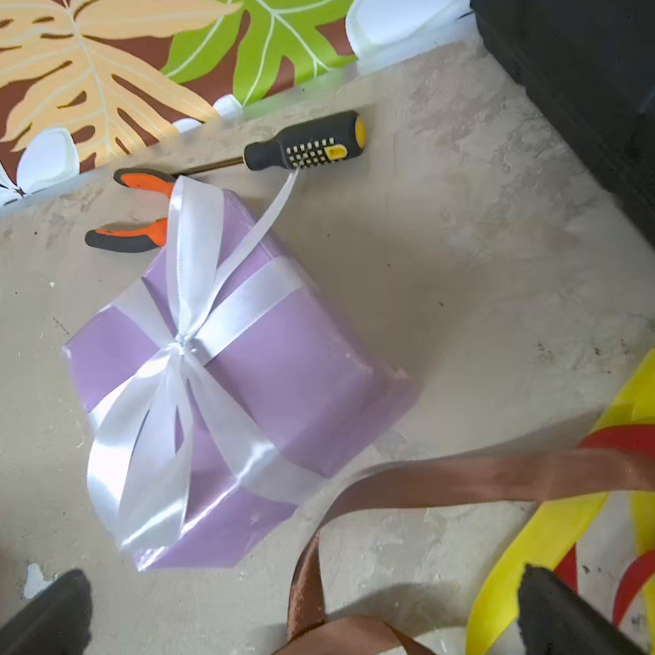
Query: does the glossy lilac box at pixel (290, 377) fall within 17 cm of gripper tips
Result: Yes.
